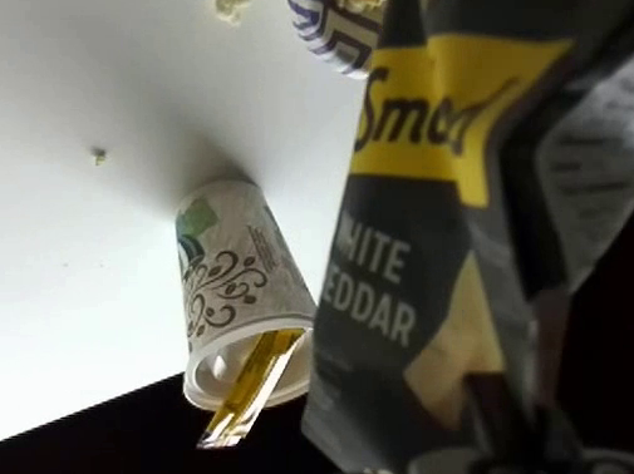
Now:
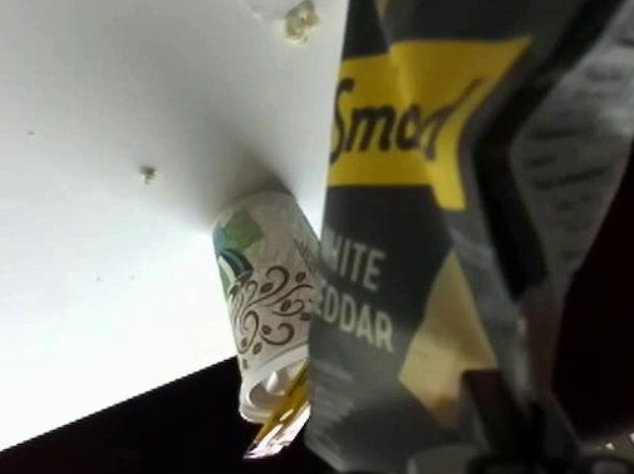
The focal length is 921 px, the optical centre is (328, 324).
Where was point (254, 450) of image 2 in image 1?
[207, 439]
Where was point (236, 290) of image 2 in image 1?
[189, 274]
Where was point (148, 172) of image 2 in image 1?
[99, 154]
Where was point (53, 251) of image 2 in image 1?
[14, 233]
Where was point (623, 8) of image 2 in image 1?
moved
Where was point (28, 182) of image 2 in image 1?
out of view
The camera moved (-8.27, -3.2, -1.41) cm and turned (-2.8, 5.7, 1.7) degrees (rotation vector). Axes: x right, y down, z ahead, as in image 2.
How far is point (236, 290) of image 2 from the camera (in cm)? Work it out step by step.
In image 1: (189, 274)
Lens distortion: small
Corrected for the turn = (189, 274) rotated by (2.8, -5.7, -1.7) degrees = (91, 233)
Shift in x = 91 - 236 = -145 px
Pixels from centre = 91 - 328 = -237 px
Depth = (focal length * move right - pixels from centre * move ahead) / shift = (921 * (-8.27) - (-237) * (-1.41)) / (-145) = (-7616.67 - 334.17) / (-145) = -7950.84 / (-145) = 54.8 cm
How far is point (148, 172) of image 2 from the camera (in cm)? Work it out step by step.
In image 1: (99, 154)
Lens distortion: small
Corrected for the turn = (99, 154) rotated by (2.8, -5.7, -1.7) degrees = (-10, 110)
Shift in x = -10 - 148 = -158 px
Pixels from centre = -10 - 328 = -338 px
Depth = (focal length * move right - pixels from centre * move ahead) / shift = (921 * (-8.27) - (-338) * (-1.41)) / (-158) = (-7616.67 - 476.58) / (-158) = -8093.25 / (-158) = 51.2 cm
